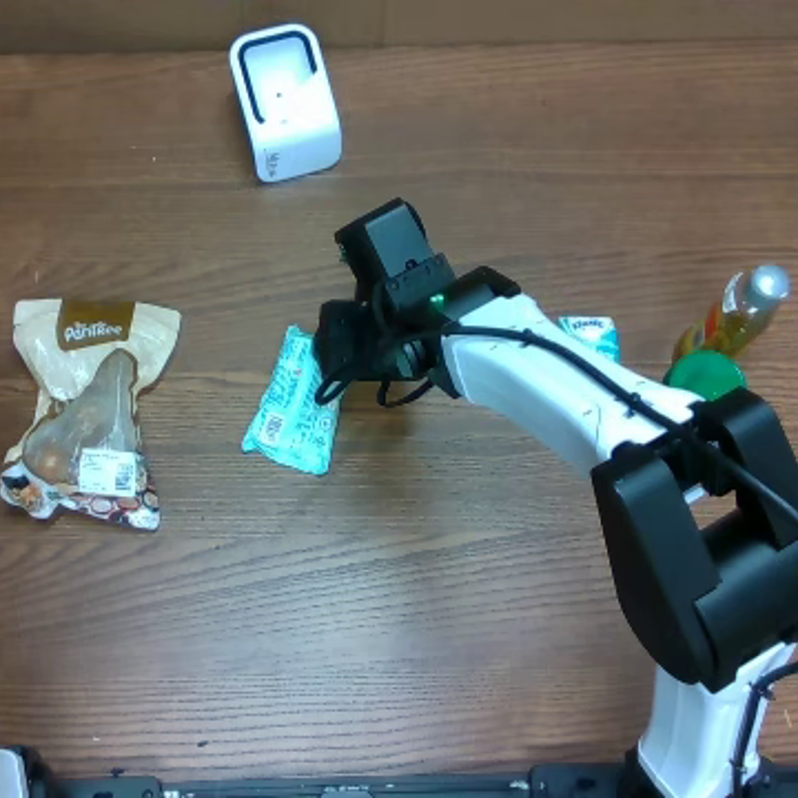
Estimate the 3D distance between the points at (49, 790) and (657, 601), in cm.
44.3
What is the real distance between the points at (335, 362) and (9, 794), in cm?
39.9
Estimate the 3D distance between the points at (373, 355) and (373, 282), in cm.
8.1
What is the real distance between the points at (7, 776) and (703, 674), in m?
0.434
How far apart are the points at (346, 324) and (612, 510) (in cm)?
37.8
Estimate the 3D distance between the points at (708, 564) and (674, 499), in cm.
3.6
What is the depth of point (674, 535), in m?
0.479
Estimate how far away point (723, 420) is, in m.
0.489
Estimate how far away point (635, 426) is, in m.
0.510
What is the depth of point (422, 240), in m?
0.717
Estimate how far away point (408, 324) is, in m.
0.681
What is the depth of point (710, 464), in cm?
52.2
